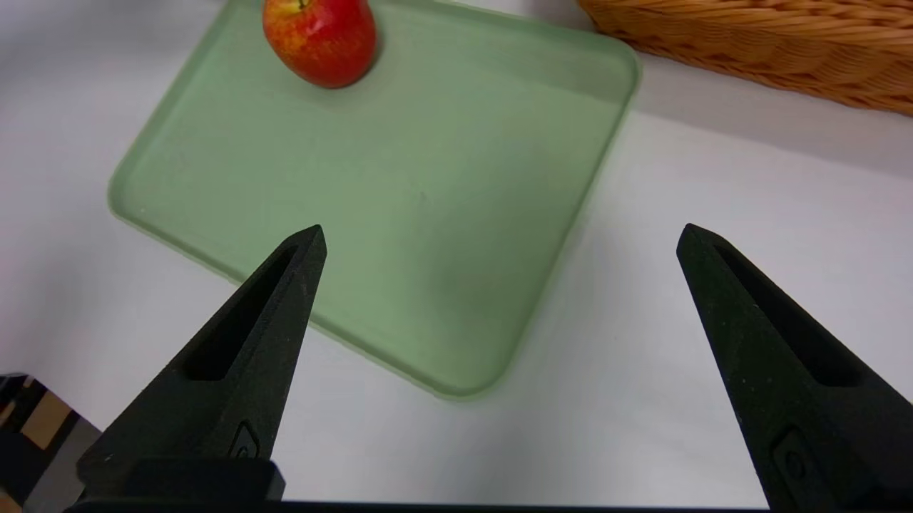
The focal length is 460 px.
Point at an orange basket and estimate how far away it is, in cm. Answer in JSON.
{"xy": [851, 34], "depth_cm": 20.7}
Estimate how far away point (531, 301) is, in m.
0.29
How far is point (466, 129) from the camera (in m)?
0.34
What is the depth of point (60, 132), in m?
0.45
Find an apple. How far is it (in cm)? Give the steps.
Location: (322, 30)
Endpoints: (269, 44), (376, 44)
Size in the image = 376 - 269 = 107 px
True size ≈ 7.6 cm
Distance = focal length * true size / size in the image = 460 * 7.6 / 107 = 32.7 cm
